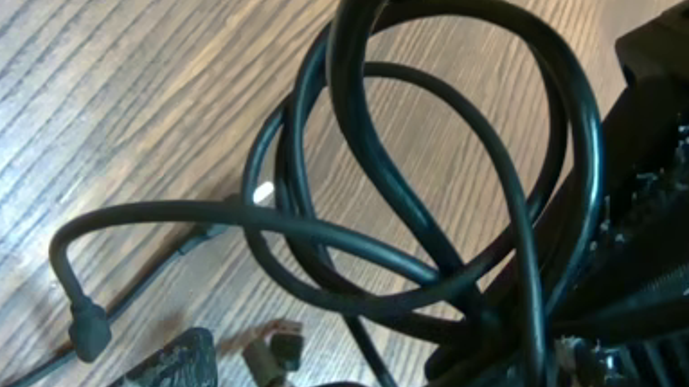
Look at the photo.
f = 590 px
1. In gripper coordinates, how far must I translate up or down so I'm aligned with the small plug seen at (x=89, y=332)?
Down: 8.5 cm.
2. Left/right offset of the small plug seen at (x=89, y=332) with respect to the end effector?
Left: 11.6 cm.
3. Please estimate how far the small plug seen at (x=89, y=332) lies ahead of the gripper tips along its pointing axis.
Around 9.8 cm.
